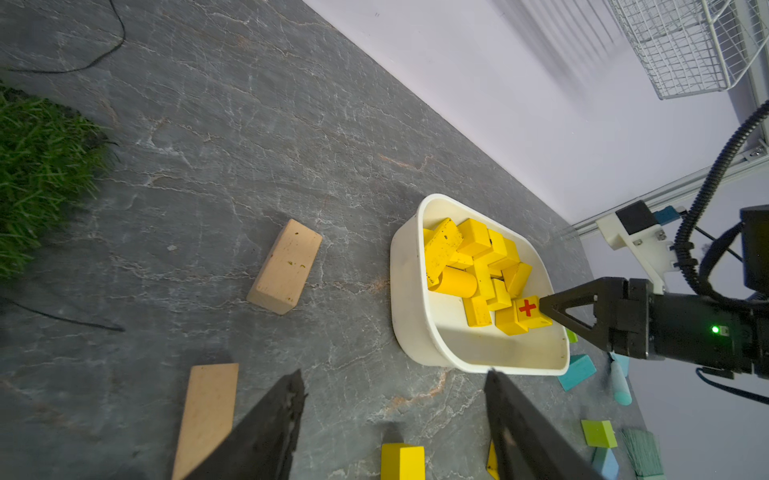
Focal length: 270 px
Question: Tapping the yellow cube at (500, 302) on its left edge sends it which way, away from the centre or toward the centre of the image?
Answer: Away from the centre.

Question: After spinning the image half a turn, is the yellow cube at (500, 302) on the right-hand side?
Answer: No.

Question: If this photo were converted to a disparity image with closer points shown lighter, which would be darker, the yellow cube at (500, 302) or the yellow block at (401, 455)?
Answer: The yellow cube.

